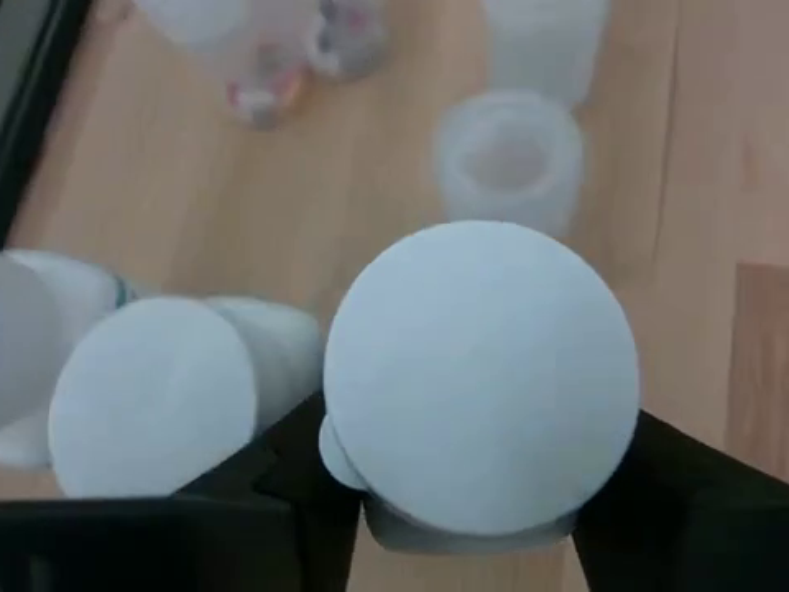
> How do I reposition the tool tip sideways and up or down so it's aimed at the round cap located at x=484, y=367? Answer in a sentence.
To point right at the round cap located at x=484, y=367, I need to shift 0.0 cm to the right and 2.4 cm up.
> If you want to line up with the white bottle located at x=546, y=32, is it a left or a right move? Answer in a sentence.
The white bottle located at x=546, y=32 lies to the gripper's right.
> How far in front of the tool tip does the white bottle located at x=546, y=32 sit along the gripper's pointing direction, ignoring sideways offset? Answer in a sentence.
Projected onto the approach axis, the distance from the fingertips to the white bottle located at x=546, y=32 comes to 5.8 cm.
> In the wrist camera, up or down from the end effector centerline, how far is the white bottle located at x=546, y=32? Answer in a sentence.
In the eye-in-hand camera, the up/down gap between the gripper's aim and the white bottle located at x=546, y=32 is 7.4 cm up.
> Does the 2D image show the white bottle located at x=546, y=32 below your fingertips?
No.
